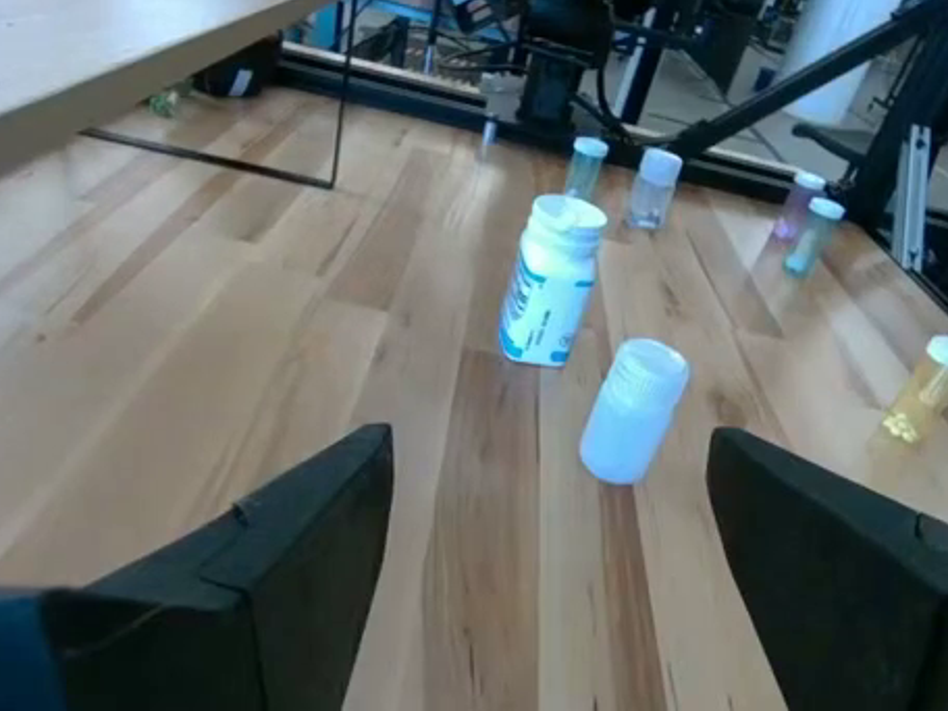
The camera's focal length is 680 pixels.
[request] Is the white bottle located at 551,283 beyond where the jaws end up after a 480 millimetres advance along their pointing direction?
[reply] no
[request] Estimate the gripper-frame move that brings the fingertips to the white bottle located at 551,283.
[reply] right by 13 millimetres, down by 34 millimetres and forward by 238 millimetres
